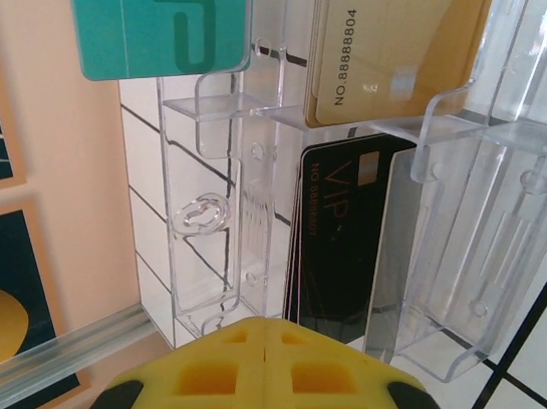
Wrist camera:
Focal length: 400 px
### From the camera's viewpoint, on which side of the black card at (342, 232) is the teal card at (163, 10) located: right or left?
left

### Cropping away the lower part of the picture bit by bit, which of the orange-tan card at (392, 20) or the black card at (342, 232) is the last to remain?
the orange-tan card

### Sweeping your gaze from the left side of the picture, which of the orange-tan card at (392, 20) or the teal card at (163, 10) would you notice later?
the orange-tan card

